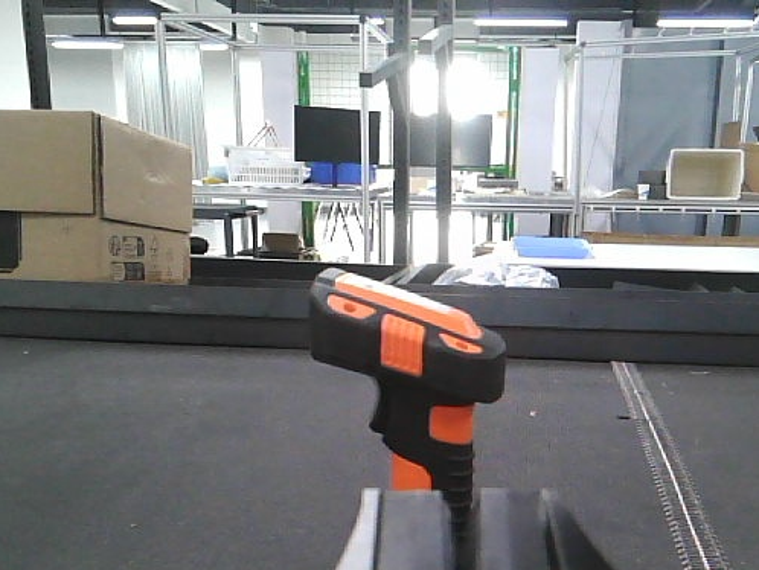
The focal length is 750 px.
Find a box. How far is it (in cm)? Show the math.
Pixel: (41, 160)
Opposite edges: (77, 213), (88, 114)
Size in the image = √((88 − 77)² + (213 − 114)²) = 100 px
Real size ≈ 12.6 cm
Depth = focal length × real size / size in the image = 750 × 12.6 / 100 = 94.5 cm
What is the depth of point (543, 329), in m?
0.920
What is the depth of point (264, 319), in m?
0.954
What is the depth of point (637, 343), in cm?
91.1
